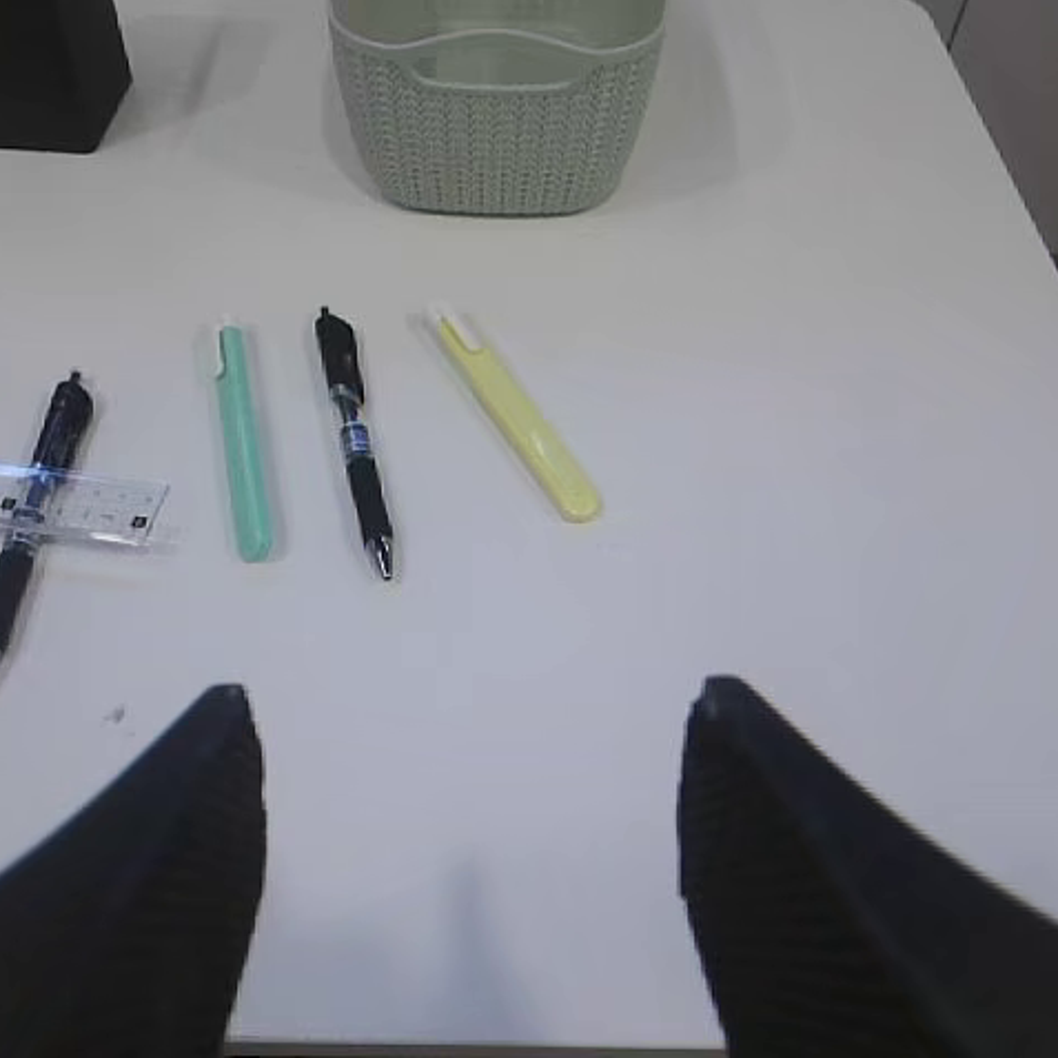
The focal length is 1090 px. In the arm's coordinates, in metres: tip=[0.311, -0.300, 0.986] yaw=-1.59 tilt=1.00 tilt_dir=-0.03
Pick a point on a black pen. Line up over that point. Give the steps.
Black pen: pixel (69, 409)
Going straight down, the gripper lands at: (443, 1006)
Gap right in the picture: about -0.148 m
Gap up in the picture: about 0.221 m
Picture right, in the arm's axes = (cos(yaw), sin(yaw)) = (cos(-1.59), sin(-1.59)) = (-0.019, -1.000)
Picture up, in the arm's axes = (-sin(yaw), cos(yaw)) = (1.000, -0.019)
Move = gap right * picture right + gap up * picture up = -0.148 * (-0.019, -1.000) + 0.221 * (1.000, -0.019) = (0.224, 0.144) m
Goal = tip + move = (0.311, -0.300) + (0.224, 0.144) = (0.535, -0.156) m
Length of the move = sqrt(0.224^2 + 0.144^2) = 0.266 m
Lined up before the move (within 0.02 m)? 0.266 >= 0.02, so no
